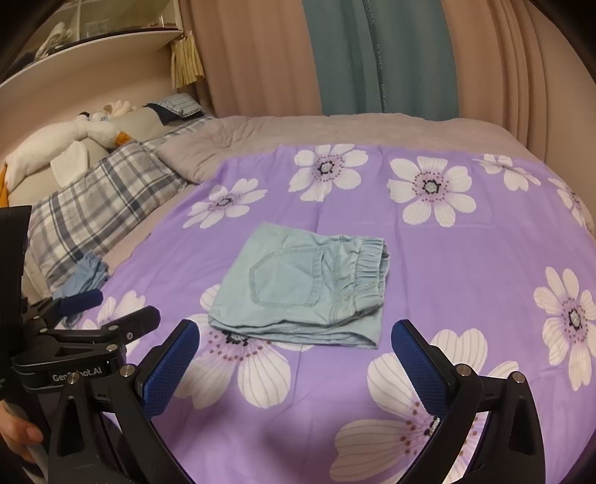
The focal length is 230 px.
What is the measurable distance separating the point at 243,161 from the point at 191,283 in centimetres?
48.6

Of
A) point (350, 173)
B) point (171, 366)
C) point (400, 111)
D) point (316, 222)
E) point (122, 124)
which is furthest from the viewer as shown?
point (400, 111)

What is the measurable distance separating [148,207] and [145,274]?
389 millimetres

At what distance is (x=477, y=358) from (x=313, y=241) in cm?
29.3

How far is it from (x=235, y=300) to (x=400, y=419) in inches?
10.14

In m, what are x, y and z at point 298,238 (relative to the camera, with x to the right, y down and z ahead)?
(0.001, -0.026, 0.370)

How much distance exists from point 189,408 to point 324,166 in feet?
2.005

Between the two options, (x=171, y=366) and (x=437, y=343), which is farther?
(x=437, y=343)

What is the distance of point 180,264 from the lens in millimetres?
447

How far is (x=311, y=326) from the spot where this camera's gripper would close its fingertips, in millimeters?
138

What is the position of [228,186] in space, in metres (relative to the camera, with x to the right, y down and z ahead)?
(-0.228, -0.223, 0.702)

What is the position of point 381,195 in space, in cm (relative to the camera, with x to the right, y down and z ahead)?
(18.3, -13.2, 47.2)

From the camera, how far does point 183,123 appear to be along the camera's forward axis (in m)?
1.024

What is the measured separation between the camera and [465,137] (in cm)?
65.3

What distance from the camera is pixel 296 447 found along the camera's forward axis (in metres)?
0.170

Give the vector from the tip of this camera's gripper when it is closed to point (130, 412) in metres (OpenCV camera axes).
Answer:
(-0.051, 0.010, -0.087)

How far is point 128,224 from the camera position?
0.630m

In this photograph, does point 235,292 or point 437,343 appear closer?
point 437,343

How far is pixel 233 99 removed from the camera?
4.041 ft

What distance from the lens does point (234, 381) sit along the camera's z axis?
0.240 meters

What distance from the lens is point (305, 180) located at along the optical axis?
608mm

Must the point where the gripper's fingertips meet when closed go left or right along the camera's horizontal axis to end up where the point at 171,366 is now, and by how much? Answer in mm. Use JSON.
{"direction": "left", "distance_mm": 54}

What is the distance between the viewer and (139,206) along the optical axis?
2.176 feet

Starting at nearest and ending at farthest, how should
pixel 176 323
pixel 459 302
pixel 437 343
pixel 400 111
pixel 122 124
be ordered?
pixel 437 343, pixel 459 302, pixel 176 323, pixel 122 124, pixel 400 111

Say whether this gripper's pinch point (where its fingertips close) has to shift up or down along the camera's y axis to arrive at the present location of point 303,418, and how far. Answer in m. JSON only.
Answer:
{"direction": "down", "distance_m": 0.134}

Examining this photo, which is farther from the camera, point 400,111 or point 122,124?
point 400,111

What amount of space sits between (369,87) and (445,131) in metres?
0.505
